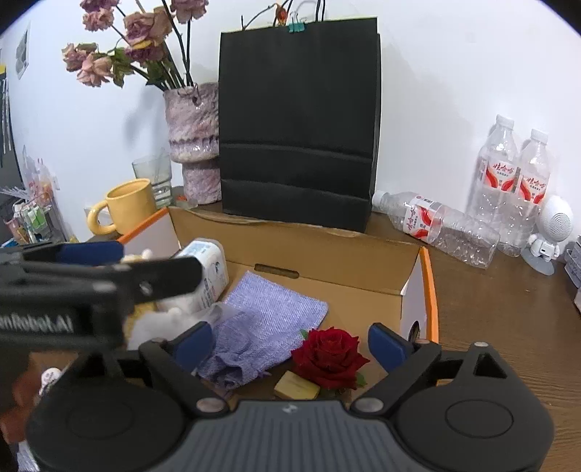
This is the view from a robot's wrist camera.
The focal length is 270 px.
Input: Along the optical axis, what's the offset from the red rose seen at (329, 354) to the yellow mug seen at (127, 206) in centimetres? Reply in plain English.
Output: It's 20.7 cm farther away.
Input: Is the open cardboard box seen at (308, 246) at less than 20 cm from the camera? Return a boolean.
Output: False
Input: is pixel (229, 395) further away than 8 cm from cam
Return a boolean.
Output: True
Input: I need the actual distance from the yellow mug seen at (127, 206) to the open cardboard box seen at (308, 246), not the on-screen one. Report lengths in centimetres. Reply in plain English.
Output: Best guess: 33.4 cm.
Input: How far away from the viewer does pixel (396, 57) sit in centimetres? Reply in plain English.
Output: The depth is 32.2 cm.
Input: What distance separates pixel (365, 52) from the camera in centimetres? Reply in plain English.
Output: Looks like 25.5 cm.
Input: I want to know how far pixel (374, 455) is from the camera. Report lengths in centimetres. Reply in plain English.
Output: 3.9 cm, roughly.
